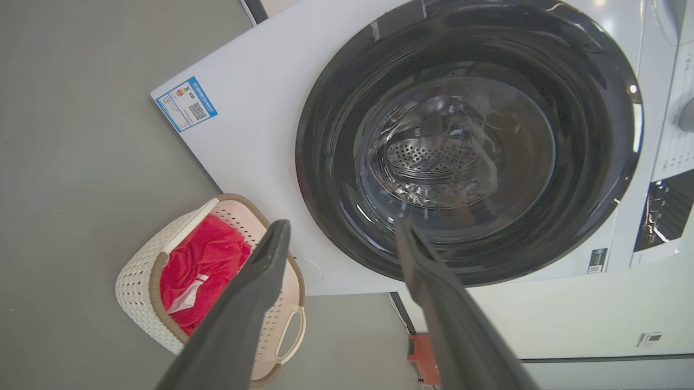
depth of point (x=301, y=294) relative to point (x=66, y=324), how much more
A rough figure will do. 0.22 metres
Distance of point (x=608, y=227) from the lens? A rough figure will do. 0.44 metres
How far off is point (x=474, y=173) from whoever took this picture? A rough figure will do. 0.49 metres
